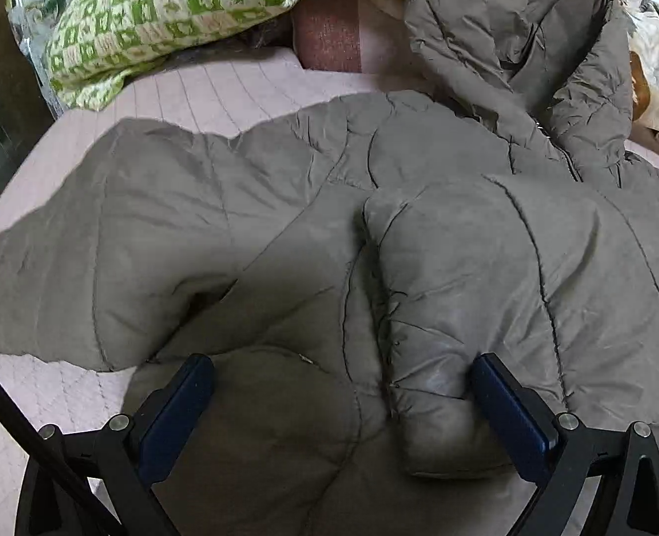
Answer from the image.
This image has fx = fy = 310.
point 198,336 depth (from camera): 12.1 cm
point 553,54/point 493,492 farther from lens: point 553,54
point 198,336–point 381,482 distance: 9.3 cm
